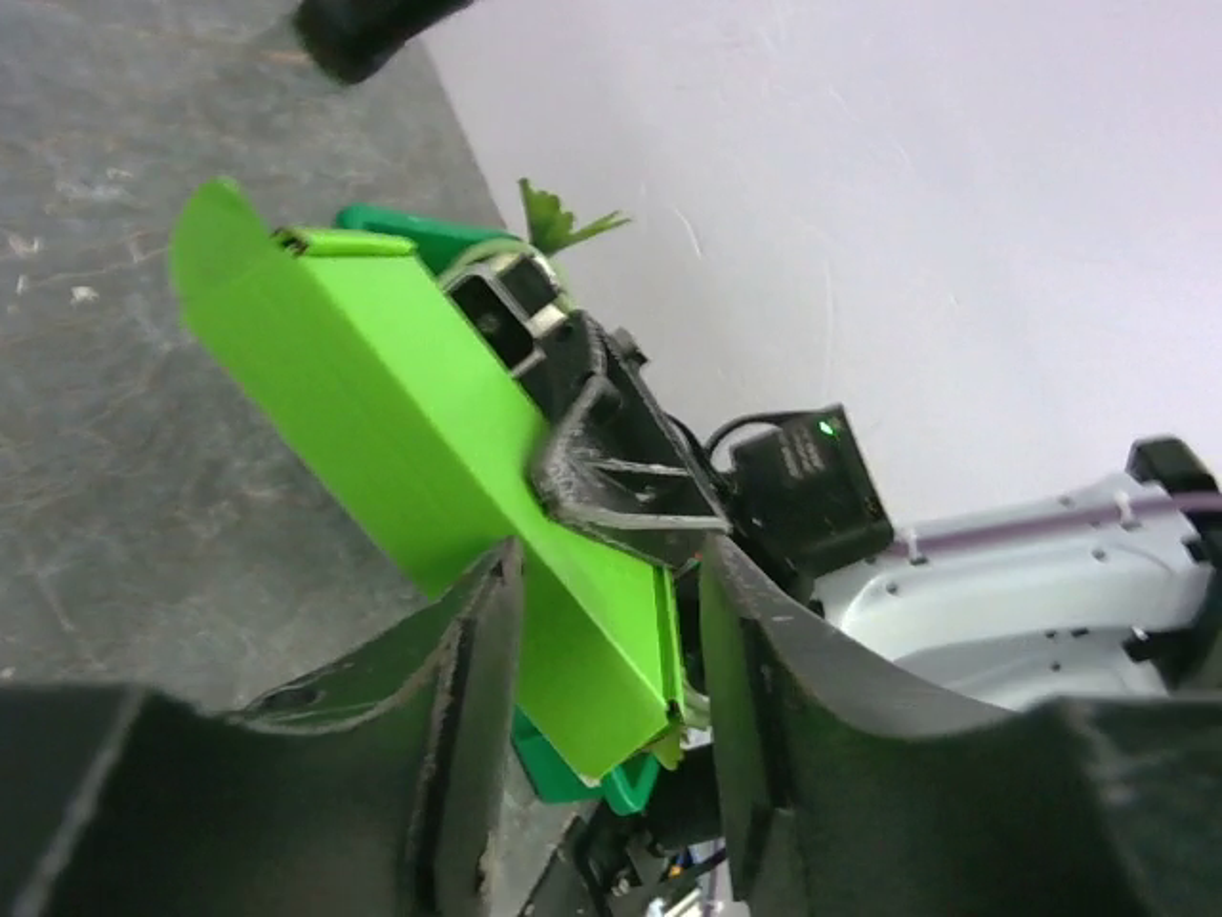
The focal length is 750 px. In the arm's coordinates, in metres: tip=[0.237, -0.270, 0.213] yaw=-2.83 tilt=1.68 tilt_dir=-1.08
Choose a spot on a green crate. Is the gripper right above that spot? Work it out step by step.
Green crate: pixel (329, 323)
Where the gripper would land: (561, 580)
Offset right in the image ≈ -0.063 m
Offset up in the image ≈ 0.017 m
Image right, in the arm's axes = (cos(yaw), sin(yaw)) = (cos(-2.83), sin(-2.83)) = (-0.952, -0.307)
Image up, in the arm's axes = (-sin(yaw), cos(yaw)) = (0.307, -0.952)
Move = offset right × image right + offset up × image up = -0.063 × (-0.952, -0.307) + 0.017 × (0.307, -0.952) = (0.065, 0.003) m
Target = tip + move = (0.237, -0.270) + (0.065, 0.003) = (0.302, -0.267) m
Length of the move = √(0.065² + 0.003²) = 0.065 m
Lined up (within 0.02 m)? 0.065 ≥ 0.02, so no
